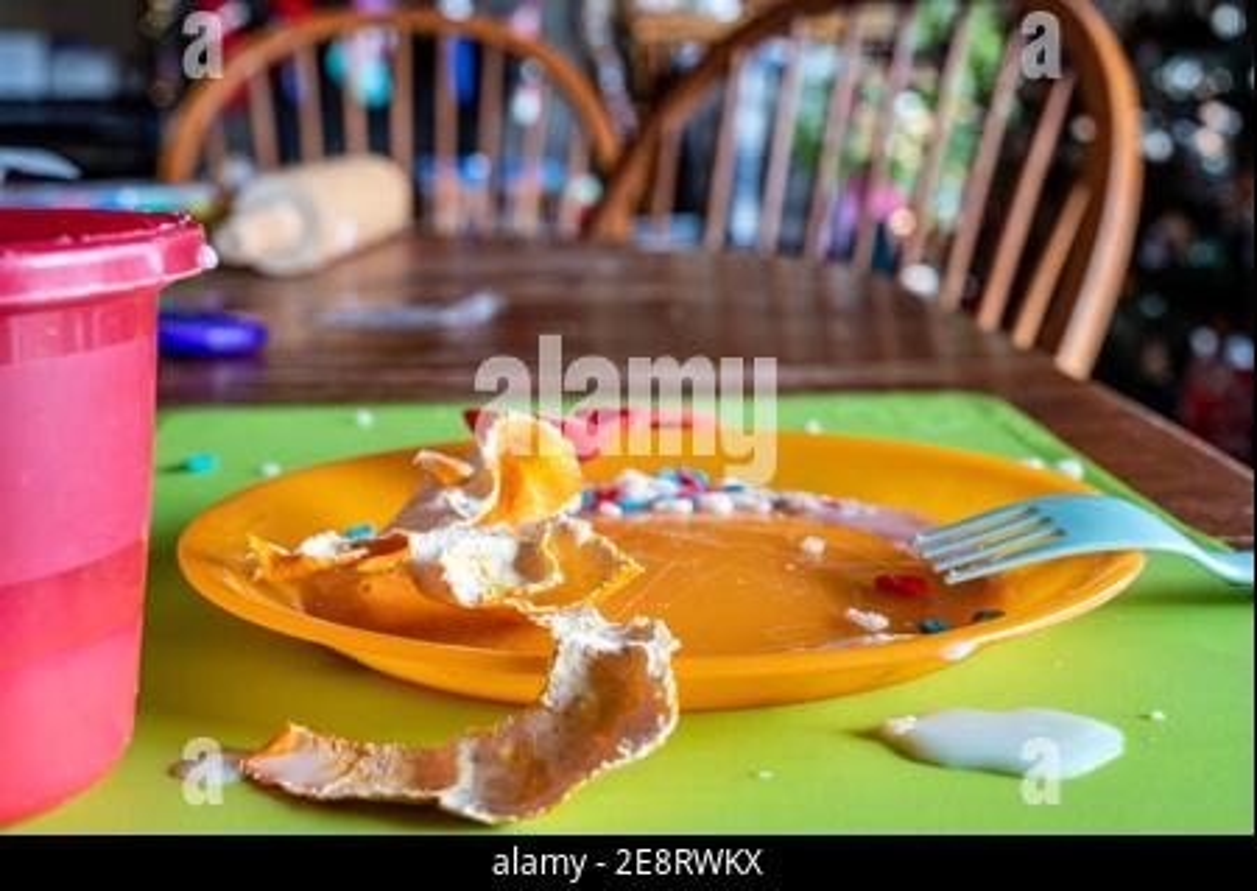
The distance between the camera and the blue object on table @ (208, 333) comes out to 39 in.
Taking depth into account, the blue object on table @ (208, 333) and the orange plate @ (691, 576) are 14 in apart.
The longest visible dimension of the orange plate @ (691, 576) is 10 in.
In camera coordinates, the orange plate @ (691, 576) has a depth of 27 in.
